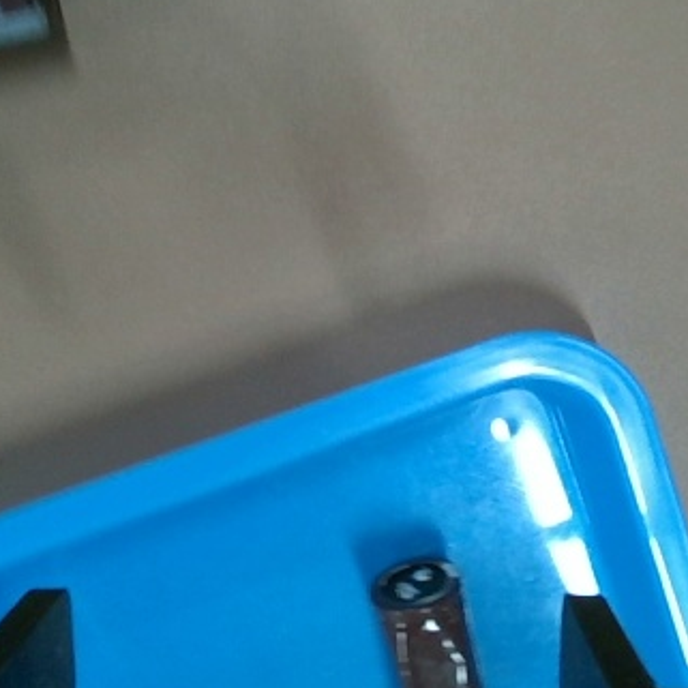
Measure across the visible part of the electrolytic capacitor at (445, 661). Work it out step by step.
True size ≈ 2.4 cm
Edges: (401, 674), (473, 654)
Size in the image = sqrt((473 - 401)^2 + (674 - 654)^2) = 75 px
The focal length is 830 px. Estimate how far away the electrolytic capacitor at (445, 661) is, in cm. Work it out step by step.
Depth = focal length * true size / size in the image = 830 * 2.4 / 75 = 26.6 cm
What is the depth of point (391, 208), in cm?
25.3
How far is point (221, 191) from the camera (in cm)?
25.1
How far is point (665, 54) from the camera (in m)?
0.246
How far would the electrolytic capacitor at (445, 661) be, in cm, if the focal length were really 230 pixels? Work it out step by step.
Depth = focal length * true size / size in the image = 230 * 2.4 / 75 = 7.4 cm
